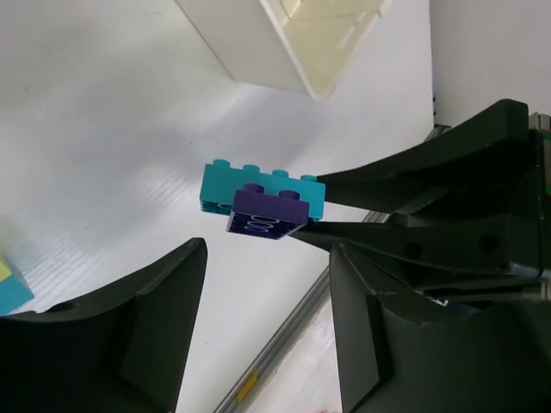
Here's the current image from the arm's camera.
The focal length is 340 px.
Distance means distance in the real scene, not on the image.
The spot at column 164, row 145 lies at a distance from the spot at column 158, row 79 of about 47 mm.
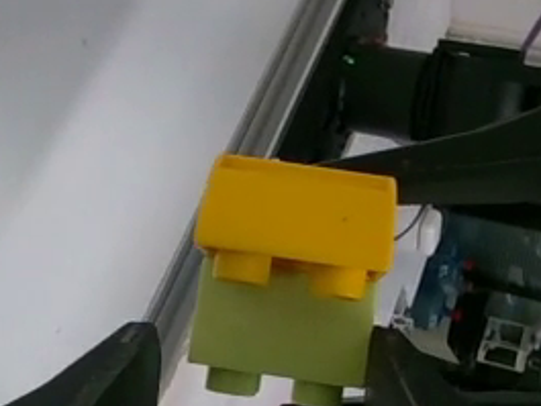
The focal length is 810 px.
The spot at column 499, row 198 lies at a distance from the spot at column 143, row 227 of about 232 mm.
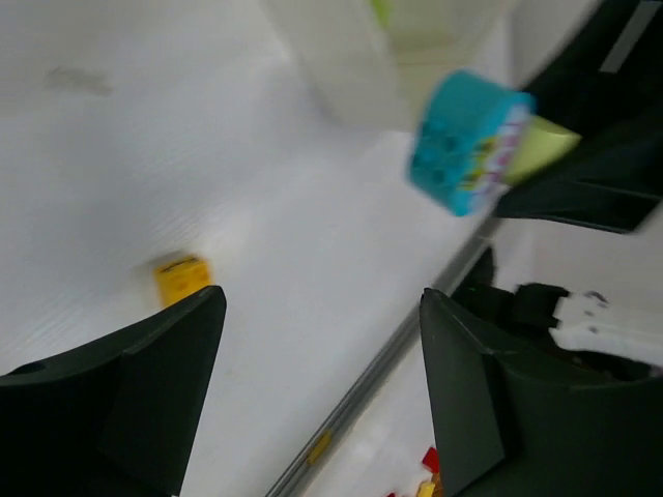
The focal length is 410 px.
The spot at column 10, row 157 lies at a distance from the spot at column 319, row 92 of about 217 mm.
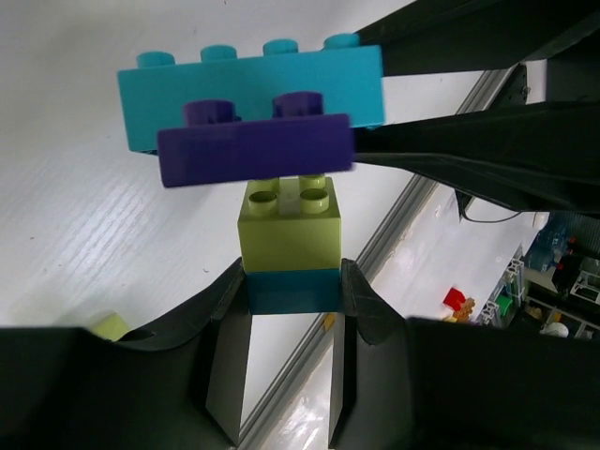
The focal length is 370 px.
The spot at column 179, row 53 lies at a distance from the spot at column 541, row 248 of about 4294 mm.
